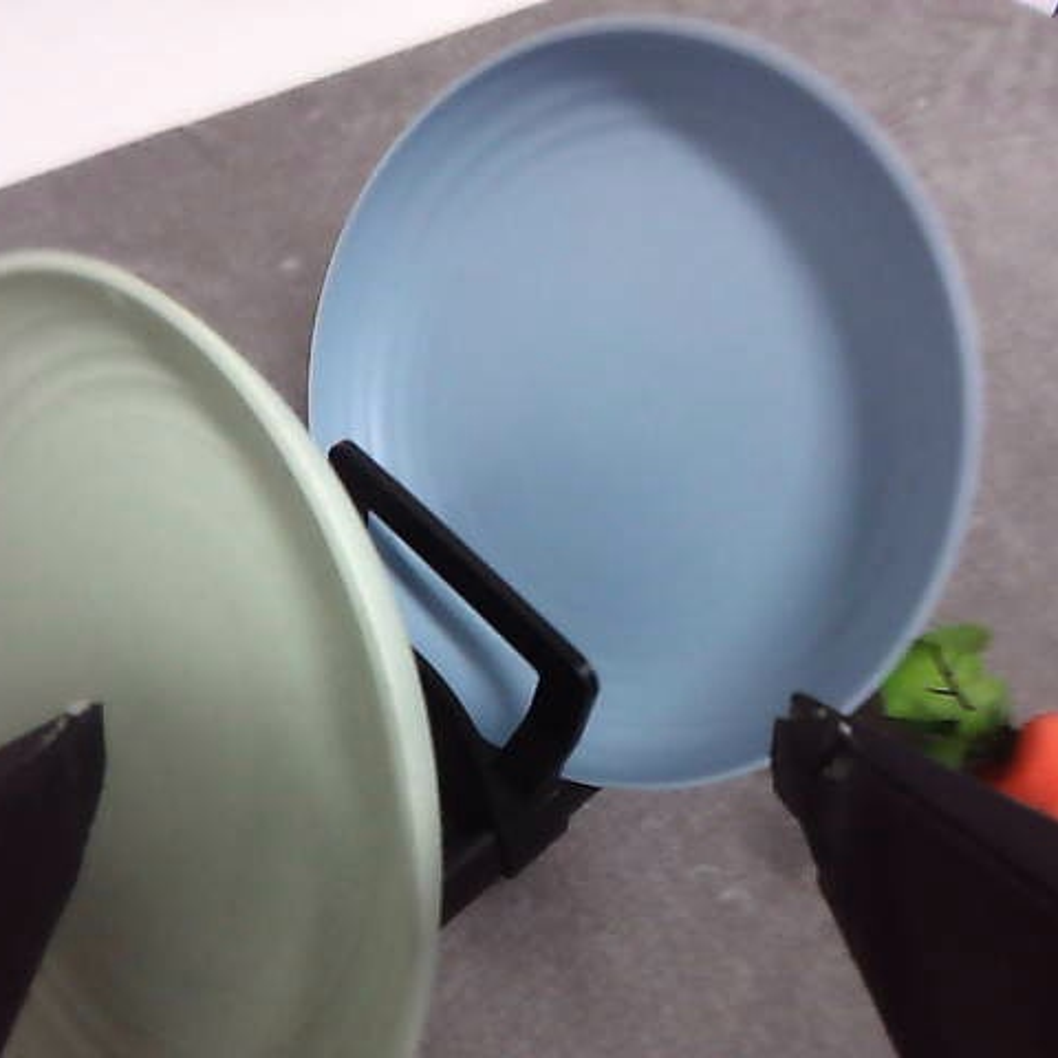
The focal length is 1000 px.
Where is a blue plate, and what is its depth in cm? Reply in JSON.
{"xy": [642, 318], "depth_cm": 27.7}
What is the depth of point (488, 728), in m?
0.294
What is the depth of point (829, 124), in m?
0.225
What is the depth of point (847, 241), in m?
0.232
